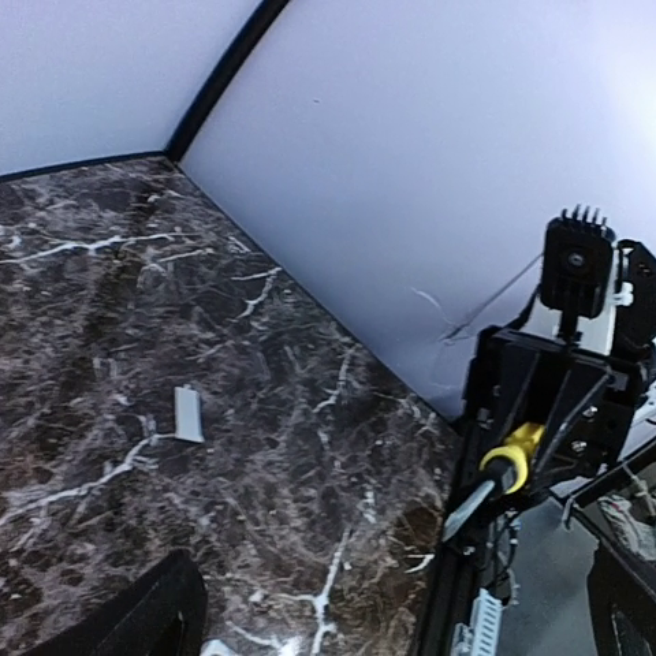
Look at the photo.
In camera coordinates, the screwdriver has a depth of 0.17m.
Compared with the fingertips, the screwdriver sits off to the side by 0.04m right.
